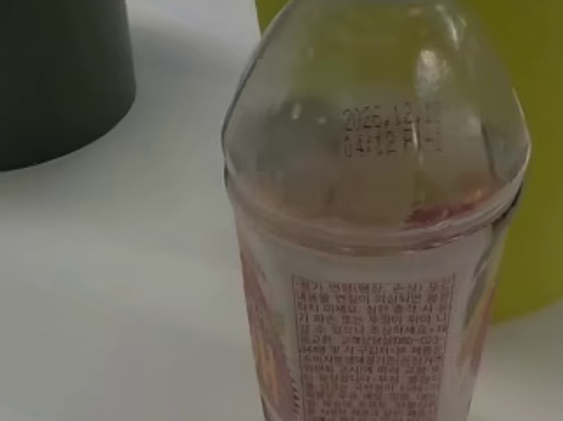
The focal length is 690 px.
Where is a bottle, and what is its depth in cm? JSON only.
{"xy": [375, 168], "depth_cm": 12.7}
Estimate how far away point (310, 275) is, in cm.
14.3
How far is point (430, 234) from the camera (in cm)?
13.4
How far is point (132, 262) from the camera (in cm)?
34.2
